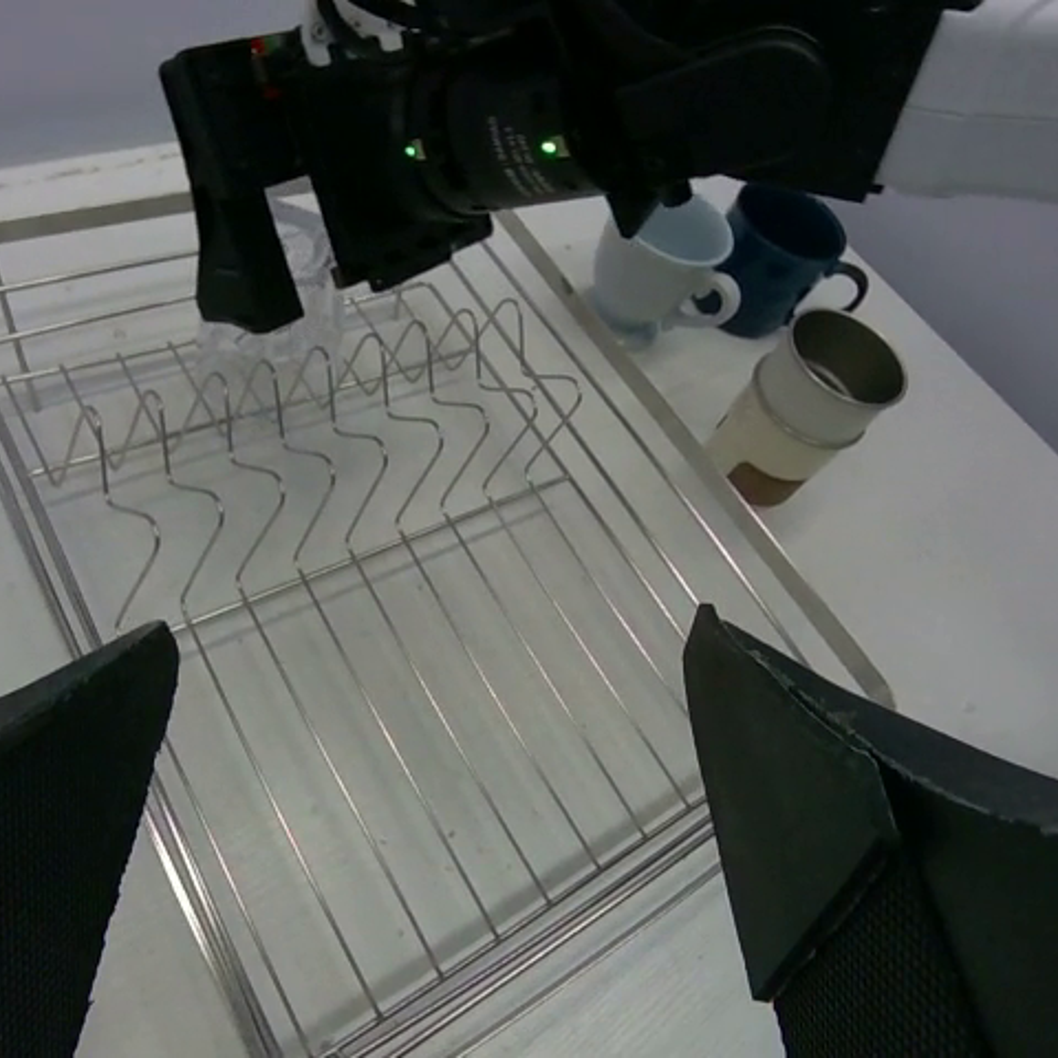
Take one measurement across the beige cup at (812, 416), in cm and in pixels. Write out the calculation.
Real size ≈ 7.2 cm
Edge pixels: (760, 362), (842, 448)
Size in pixels = √((842 - 760)² + (448 - 362)²) = 119 px
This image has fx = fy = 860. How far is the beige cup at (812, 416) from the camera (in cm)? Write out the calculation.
Depth = focal length × real size / size in pixels = 860 × 7.2 / 119 = 52.0 cm
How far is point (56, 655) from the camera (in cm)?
40.9
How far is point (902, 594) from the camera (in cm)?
57.8
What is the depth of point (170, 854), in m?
0.379
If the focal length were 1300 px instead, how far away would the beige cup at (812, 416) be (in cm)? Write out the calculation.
Depth = focal length × real size / size in pixels = 1300 × 7.2 / 119 = 78.7 cm
